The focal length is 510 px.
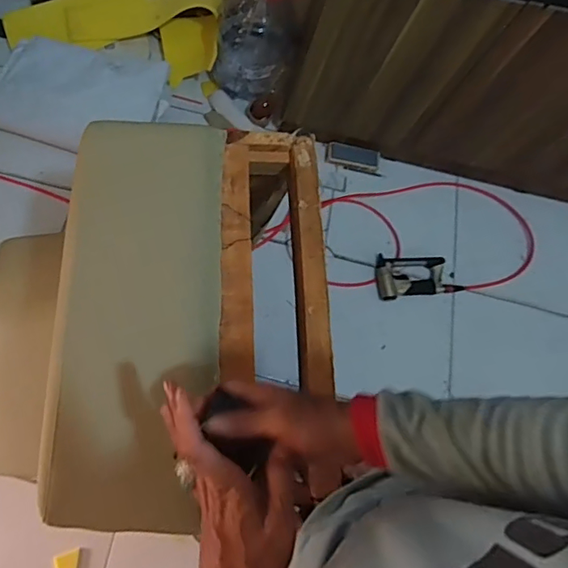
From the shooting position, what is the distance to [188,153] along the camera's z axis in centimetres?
74.6

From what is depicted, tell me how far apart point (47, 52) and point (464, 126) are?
4.183 ft

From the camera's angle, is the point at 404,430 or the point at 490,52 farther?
the point at 490,52

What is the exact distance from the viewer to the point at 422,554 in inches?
14.46

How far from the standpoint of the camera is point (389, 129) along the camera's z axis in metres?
1.54

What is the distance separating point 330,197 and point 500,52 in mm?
610

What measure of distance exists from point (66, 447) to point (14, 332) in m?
0.63

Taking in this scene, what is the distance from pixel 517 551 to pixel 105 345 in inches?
19.39

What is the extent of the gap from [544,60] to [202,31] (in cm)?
102.1

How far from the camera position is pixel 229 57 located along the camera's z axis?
157.5 cm

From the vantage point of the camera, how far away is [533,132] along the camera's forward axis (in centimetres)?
155.7

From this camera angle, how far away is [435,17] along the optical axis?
113.4 cm

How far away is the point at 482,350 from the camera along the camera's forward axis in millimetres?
1598

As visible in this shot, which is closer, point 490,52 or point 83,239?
point 83,239

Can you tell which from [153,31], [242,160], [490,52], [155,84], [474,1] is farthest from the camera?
[153,31]

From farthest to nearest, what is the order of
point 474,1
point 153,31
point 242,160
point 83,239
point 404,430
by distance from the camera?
point 153,31 > point 474,1 > point 242,160 > point 83,239 > point 404,430

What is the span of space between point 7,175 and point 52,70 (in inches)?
14.26

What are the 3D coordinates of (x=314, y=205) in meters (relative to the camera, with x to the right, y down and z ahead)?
(0.039, -0.127, 0.792)

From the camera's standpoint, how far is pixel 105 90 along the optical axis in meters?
1.44

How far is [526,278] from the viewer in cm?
172.1

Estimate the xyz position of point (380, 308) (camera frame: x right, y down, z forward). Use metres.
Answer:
(0.254, 0.051, 1.551)

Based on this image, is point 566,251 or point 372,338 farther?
point 566,251

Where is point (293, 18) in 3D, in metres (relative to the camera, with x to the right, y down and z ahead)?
(0.025, -0.867, 1.557)
